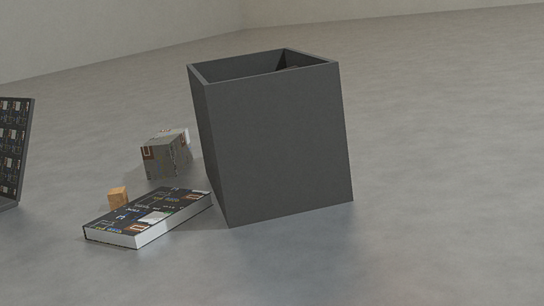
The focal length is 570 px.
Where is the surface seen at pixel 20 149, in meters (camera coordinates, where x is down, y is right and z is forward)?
(-0.008, -0.494, 1.121)

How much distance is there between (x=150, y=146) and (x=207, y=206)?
24.1cm

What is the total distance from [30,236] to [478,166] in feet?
2.487

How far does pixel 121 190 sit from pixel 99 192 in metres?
0.129

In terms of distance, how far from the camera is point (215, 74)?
3.578ft

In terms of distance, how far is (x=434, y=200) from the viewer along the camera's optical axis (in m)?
0.853

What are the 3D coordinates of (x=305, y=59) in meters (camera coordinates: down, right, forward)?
(-0.160, 0.057, 0.972)

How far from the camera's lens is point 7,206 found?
3.602 ft

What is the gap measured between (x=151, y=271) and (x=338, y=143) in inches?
13.01

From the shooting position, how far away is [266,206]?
86.5 cm

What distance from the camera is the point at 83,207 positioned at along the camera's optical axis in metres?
1.048

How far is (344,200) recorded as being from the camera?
2.928 ft

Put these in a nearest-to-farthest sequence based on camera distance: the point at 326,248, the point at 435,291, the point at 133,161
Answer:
1. the point at 435,291
2. the point at 326,248
3. the point at 133,161

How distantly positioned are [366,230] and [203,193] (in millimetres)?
301

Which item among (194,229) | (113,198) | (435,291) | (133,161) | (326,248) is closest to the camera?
(435,291)

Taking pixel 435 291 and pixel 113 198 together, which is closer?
pixel 435 291

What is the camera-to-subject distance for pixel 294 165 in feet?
2.819

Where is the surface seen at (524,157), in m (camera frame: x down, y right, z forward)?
(0.008, 0.430, 0.974)

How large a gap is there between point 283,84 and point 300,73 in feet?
0.097

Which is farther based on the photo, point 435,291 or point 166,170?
point 166,170

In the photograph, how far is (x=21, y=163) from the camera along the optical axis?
1.112 m

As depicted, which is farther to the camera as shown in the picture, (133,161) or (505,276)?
(133,161)

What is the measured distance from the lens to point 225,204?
2.789 ft
